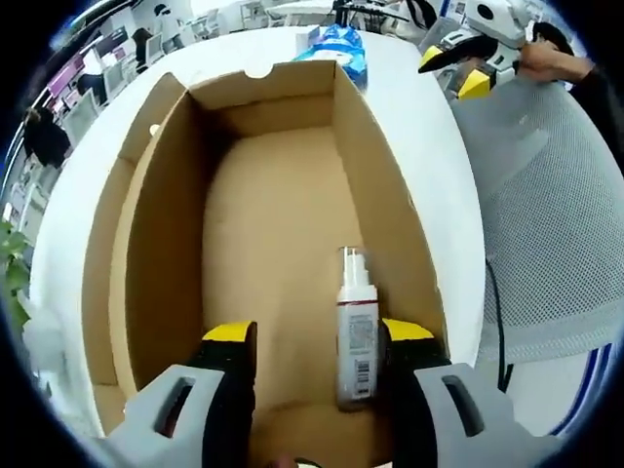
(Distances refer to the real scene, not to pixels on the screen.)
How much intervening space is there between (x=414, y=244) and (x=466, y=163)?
231mm

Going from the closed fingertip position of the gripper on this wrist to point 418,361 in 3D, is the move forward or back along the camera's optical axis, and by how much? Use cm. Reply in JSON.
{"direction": "back", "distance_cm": 6.1}

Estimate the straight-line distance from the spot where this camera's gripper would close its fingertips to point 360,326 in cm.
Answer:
3.2

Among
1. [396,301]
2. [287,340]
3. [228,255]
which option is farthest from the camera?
[228,255]

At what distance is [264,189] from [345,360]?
6.40 inches

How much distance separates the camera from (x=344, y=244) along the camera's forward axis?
175 mm

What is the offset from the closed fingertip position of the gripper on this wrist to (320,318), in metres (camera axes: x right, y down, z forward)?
(0.003, 0.017, 0.028)

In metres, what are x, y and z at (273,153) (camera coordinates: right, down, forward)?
(-0.050, -0.086, 0.209)

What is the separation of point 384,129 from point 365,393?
0.28 m

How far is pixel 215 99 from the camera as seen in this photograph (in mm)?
157

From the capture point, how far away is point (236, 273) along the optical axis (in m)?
0.16

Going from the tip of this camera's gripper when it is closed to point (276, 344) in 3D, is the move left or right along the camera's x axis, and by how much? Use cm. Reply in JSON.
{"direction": "left", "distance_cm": 3.1}

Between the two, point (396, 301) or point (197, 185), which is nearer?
point (396, 301)

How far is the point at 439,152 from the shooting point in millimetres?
227

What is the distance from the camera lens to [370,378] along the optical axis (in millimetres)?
109

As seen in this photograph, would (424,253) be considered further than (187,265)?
No

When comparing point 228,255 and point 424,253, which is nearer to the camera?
point 424,253

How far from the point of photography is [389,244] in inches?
4.89

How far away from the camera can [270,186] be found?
0.19 metres

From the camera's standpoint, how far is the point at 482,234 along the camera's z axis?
0.613 ft

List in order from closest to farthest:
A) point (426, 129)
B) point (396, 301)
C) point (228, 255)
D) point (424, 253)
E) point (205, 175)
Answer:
point (424, 253) < point (396, 301) < point (228, 255) < point (205, 175) < point (426, 129)

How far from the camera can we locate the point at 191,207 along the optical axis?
161mm

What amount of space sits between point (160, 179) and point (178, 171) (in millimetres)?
29

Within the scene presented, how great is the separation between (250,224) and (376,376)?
0.526 feet

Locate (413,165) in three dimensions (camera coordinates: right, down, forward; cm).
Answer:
(11.1, -7.9, 21.5)

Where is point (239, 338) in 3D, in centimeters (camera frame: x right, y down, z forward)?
(-3.8, 5.0, 8.3)

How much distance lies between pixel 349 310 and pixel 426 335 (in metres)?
0.06
